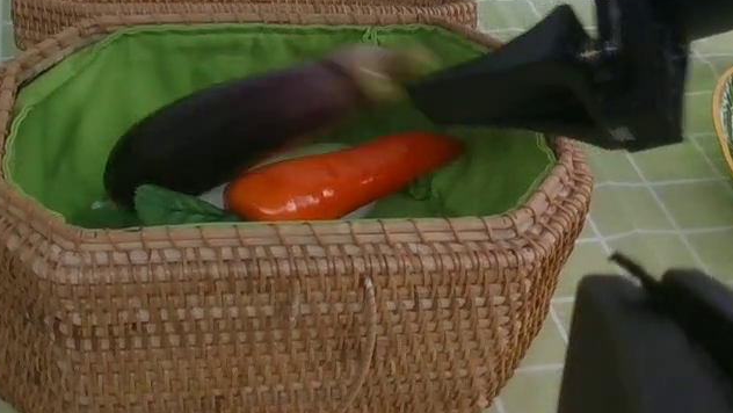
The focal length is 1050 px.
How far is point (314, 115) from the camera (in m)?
0.50
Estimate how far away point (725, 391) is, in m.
0.09
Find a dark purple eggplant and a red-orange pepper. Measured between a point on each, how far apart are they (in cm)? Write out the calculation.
Dark purple eggplant: pixel (230, 123), depth ~ 49.0 cm
Red-orange pepper: pixel (340, 175), depth ~ 51.2 cm
Offset across the image ~ 6.0 cm
Depth offset = 51.2 - 49.0 = 2.2 cm
Distance = sqrt(offset across the image**2 + depth offset**2) = sqrt(6.0**2 + 2.2**2) = 6.4 cm
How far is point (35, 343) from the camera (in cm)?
42.0
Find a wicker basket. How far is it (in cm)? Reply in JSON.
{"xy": [276, 337], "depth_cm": 41.6}
